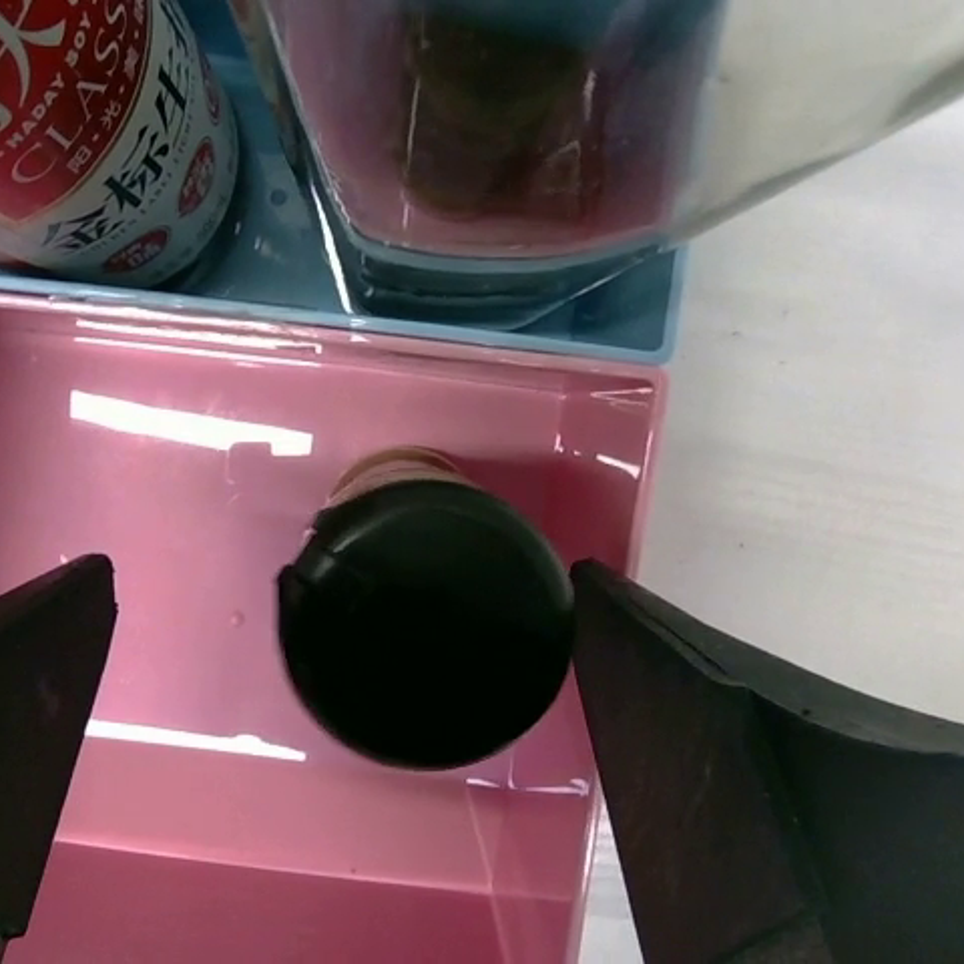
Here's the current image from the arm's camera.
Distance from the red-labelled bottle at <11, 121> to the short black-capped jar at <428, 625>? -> Roughly 8.2 centimeters.
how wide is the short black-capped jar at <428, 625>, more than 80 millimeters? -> No.
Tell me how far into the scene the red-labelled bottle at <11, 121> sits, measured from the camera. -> Approximately 9.4 centimeters.
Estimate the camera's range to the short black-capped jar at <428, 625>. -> That's 10.7 centimeters.
